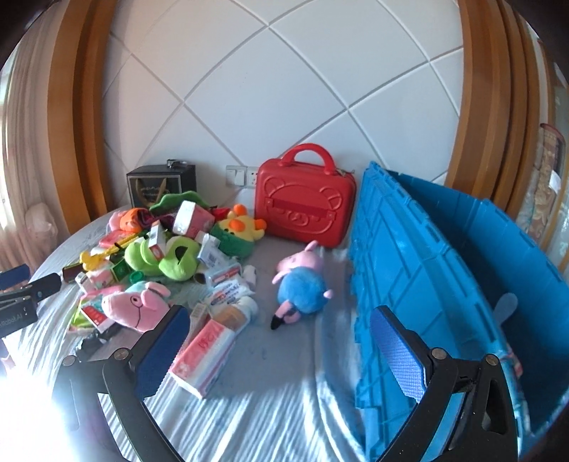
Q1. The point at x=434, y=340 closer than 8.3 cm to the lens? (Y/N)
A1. N

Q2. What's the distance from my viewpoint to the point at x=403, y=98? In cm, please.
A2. 55.5 cm

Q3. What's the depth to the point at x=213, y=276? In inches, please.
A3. 18.1 in

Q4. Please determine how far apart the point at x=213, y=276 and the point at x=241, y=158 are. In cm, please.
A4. 47.7 cm

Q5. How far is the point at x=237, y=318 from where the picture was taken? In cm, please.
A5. 38.3 cm

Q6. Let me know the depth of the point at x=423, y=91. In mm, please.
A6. 519 mm

